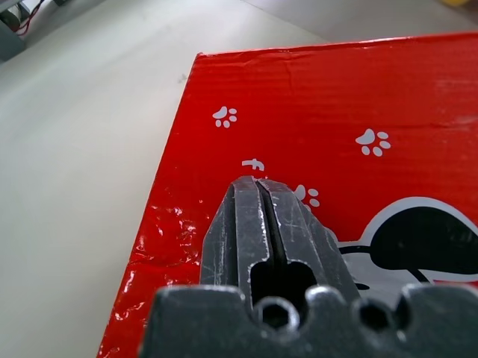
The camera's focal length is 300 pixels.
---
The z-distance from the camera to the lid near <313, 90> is 0.12m.
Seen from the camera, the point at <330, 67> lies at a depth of 0.12m.
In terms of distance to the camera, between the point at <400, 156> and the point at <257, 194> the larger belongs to the point at <400, 156>.
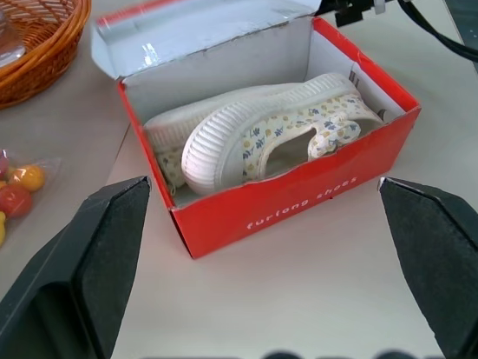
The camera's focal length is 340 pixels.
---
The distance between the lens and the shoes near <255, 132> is 0.25m.
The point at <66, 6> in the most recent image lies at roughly 0.44m from the camera.
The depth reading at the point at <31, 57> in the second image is 0.33m.
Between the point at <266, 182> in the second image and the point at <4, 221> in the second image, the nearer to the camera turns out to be the point at <266, 182> in the second image.
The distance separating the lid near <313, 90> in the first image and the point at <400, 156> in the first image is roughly 0.04m.
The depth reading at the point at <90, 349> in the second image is 0.07m.
